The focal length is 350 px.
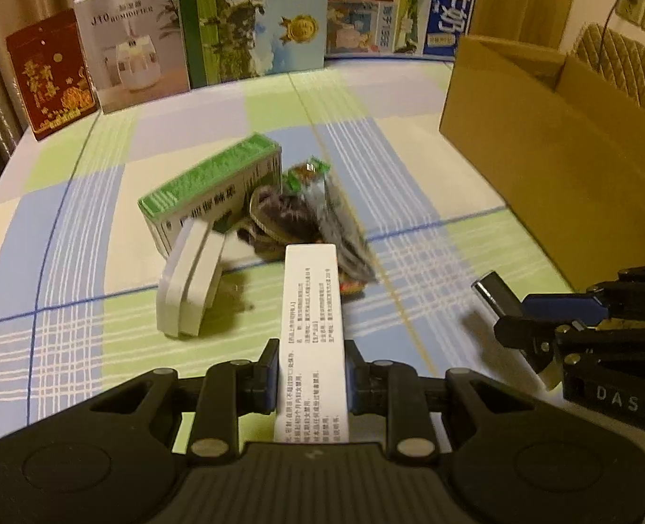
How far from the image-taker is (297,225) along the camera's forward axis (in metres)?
0.252

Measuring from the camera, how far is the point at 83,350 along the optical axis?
0.211 m

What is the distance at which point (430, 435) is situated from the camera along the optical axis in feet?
0.214

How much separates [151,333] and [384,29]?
0.558 meters

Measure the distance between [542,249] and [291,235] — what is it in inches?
9.44

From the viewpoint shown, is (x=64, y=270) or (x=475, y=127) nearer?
(x=64, y=270)

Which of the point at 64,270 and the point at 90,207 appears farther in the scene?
the point at 90,207

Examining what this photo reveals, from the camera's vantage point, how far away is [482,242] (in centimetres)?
29.4

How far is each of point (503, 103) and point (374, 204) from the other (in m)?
0.164

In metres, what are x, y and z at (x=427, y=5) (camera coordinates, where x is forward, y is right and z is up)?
(0.459, 0.179, 0.431)

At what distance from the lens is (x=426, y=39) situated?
51.3 cm

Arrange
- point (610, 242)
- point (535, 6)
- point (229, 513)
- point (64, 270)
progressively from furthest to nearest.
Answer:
point (535, 6)
point (64, 270)
point (610, 242)
point (229, 513)

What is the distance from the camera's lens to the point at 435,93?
1.532 ft

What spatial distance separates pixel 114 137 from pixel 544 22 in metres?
1.018

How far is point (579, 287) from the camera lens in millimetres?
252

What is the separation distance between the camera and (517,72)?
245 mm

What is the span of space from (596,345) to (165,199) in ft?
0.869

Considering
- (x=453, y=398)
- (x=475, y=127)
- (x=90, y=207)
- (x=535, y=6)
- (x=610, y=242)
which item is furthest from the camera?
(x=535, y=6)

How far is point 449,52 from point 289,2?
0.323 meters

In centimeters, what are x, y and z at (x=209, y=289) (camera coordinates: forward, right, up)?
(19.9, -6.6, -1.6)

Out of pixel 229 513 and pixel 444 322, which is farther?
pixel 444 322

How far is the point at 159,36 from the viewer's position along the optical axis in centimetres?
35.4

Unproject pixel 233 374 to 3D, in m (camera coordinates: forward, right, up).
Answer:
(0.096, -0.026, -0.033)
